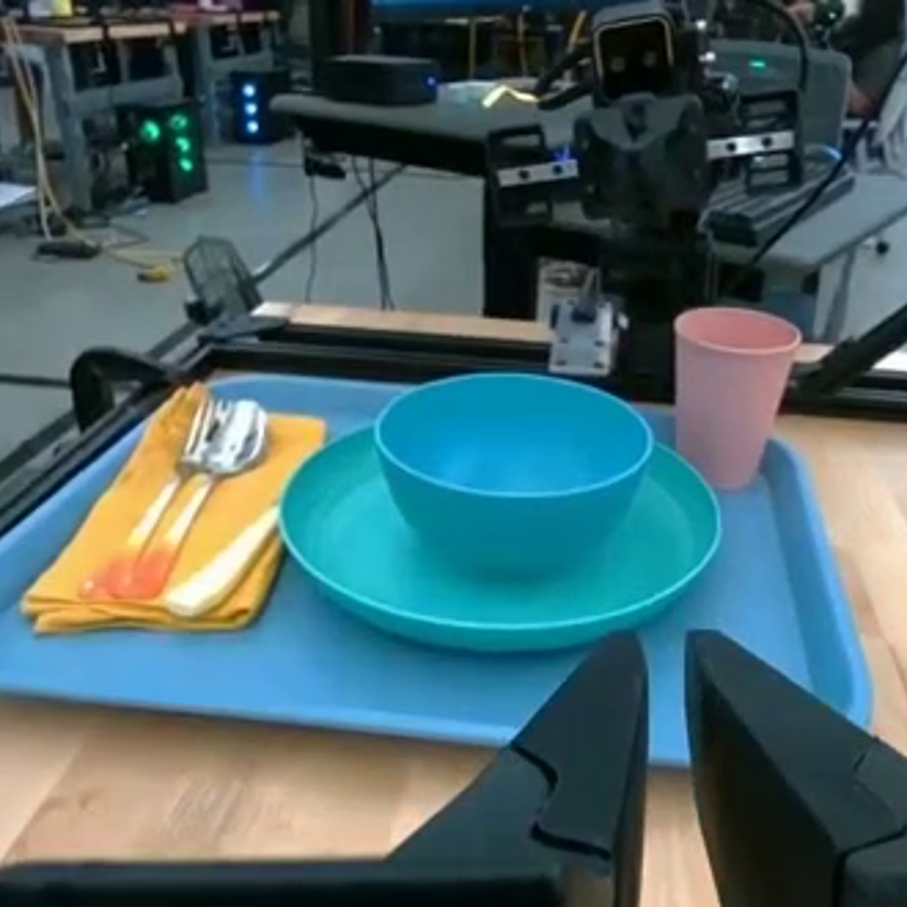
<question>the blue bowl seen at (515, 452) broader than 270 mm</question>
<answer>no</answer>
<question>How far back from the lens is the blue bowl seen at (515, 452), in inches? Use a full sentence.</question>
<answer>The range from the camera to the blue bowl seen at (515, 452) is 20.9 in.</answer>
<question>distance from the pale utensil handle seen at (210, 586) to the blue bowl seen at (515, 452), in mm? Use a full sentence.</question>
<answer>Between the pale utensil handle seen at (210, 586) and the blue bowl seen at (515, 452), the distance is 185 mm.</answer>
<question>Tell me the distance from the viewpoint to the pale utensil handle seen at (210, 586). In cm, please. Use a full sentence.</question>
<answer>In this image, the depth of the pale utensil handle seen at (210, 586) is roughly 45.0 cm.</answer>
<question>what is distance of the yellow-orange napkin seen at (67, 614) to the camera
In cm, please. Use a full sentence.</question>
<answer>In this image, the depth of the yellow-orange napkin seen at (67, 614) is roughly 43.5 cm.</answer>
